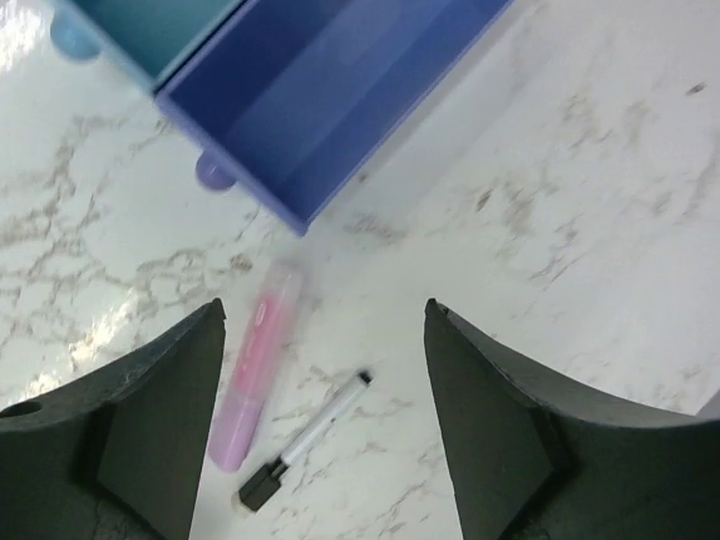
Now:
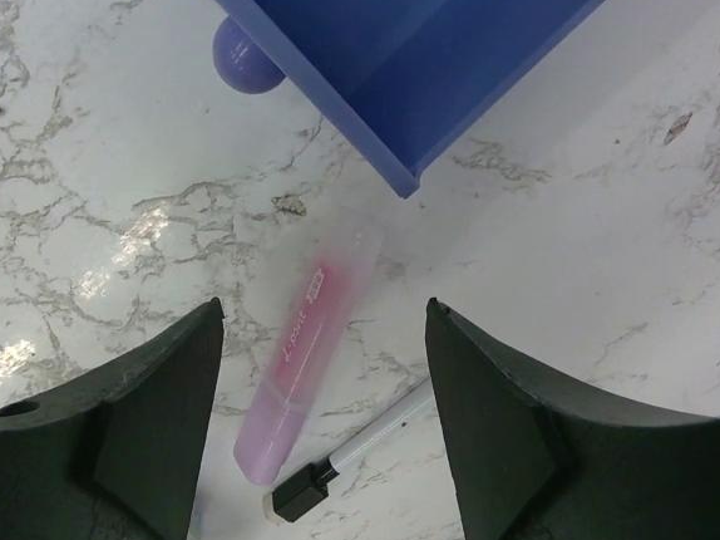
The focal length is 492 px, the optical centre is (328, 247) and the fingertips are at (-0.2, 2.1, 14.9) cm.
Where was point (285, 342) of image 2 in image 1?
[242, 358]
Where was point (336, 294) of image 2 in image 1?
[276, 318]
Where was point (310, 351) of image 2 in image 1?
[260, 361]
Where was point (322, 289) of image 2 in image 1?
[266, 315]
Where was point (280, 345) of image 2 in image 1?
[239, 362]
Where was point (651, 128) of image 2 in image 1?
[467, 201]
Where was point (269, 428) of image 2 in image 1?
[234, 424]
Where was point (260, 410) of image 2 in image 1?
[227, 413]
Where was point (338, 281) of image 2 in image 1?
[277, 309]
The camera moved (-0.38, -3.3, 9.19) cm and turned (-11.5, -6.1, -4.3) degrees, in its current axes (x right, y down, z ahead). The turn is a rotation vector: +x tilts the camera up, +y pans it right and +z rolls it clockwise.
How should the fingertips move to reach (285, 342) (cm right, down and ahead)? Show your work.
In image 1: (242, 358)
Lens distortion: small
With the camera's turn undone = (242, 358) rotated by (11.5, 6.1, 4.3) degrees = (293, 252)
Parallax in y = 252 - 342 = -90 px
Pixels from centre = 252 - 247 = 5 px
Depth = (focal length * move down - pixels from centre * move ahead) / parallax = (492 * (-3.3) - 5 * 9.19) / (-90) = (-1623.6 - 45.95) / (-90) = -1669.55 / (-90) = 18.6 cm
Right of the camera = (x - centre x) * depth / focal length = (285 - 328) * 18.6 / 492 = -1.6 cm
Down from the camera = (y - centre y) * depth / focal length = (342 - 247) * 18.6 / 492 = 3.6 cm
From the fingertips = (right, down, depth) - fingertips = (-1.6, 3.6, 18.6) - (-0.2, 2.1, 14.9) = (-1.4, 1.5, 3.7) cm
Between the fingers? no
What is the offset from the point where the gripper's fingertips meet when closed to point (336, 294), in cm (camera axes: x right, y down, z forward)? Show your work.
In image 1: (276, 318)
Lens distortion: small
With the camera's turn undone = (276, 318) rotated by (11.5, 6.1, 4.3) degrees = (327, 217)
Parallax in y = 217 - 294 = -77 px
Pixels from centre = 217 - 247 = -30 px
Depth = (focal length * move down - pixels from centre * move ahead) / parallax = (492 * (-3.3) - (-30) * 9.19) / (-77) = (-1623.6 - (-275.7)) / (-77) = -1347.9 / (-77) = 17.5 cm
Right of the camera = (x - centre x) * depth / focal length = (336 - 328) * 17.5 / 492 = 0.3 cm
Down from the camera = (y - centre y) * depth / focal length = (294 - 247) * 17.5 / 492 = 1.7 cm
From the fingertips = (right, down, depth) - fingertips = (0.3, 1.7, 17.5) - (-0.2, 2.1, 14.9) = (0.5, -0.4, 2.6) cm
Between the fingers? no
